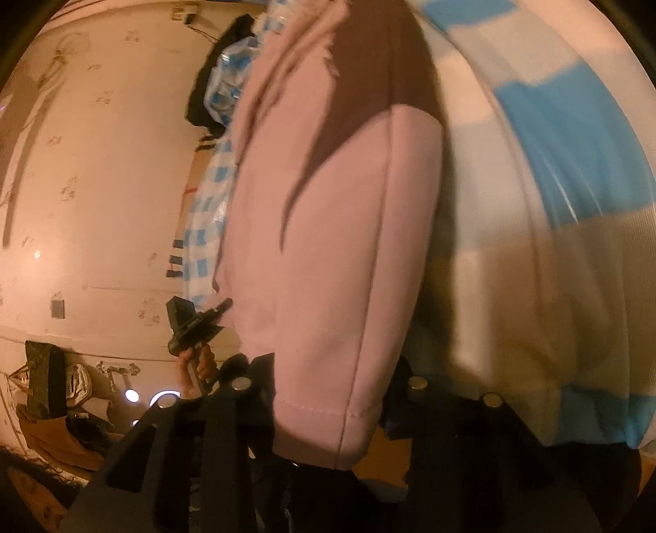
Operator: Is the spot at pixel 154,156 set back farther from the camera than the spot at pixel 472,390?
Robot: Yes.
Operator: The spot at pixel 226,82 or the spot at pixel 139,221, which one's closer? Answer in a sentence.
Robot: The spot at pixel 226,82 sits closer.
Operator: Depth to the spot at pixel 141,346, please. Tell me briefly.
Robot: 89.0 cm or so.
